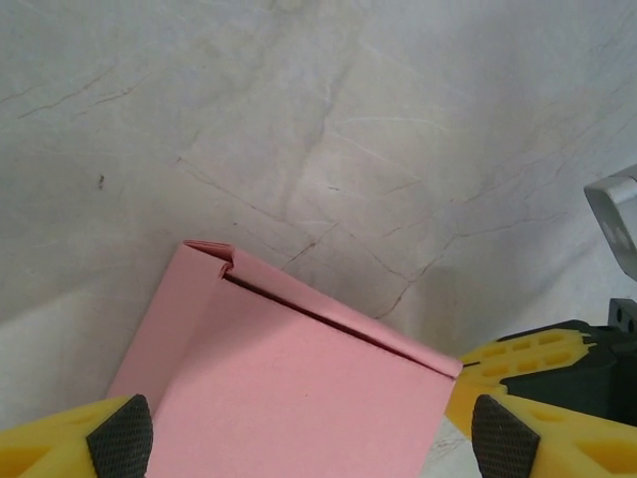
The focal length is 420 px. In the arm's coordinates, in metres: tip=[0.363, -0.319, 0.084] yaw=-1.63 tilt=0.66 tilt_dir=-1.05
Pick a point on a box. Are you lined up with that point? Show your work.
Box: pixel (292, 413)
Going straight down, the gripper lands at: (263, 382)
Gap right in the image ≈ 0.009 m
Gap up in the image ≈ -0.012 m
Image right, in the arm's axes = (cos(yaw), sin(yaw)) = (cos(-1.63), sin(-1.63)) = (-0.059, -0.998)
Image up, in the arm's axes = (-sin(yaw), cos(yaw)) = (0.998, -0.059)
Move = gap right × image right + gap up × image up = 0.009 × (-0.059, -0.998) + (-0.012) × (0.998, -0.059) = (-0.013, -0.008) m
Goal = tip + move = (0.363, -0.319) + (-0.013, -0.008) = (0.350, -0.327) m
Distance to move = √((-0.013)² + (-0.008)²) = 0.015 m
Lined up (within 0.02 m)? 0.015 < 0.02, so yes
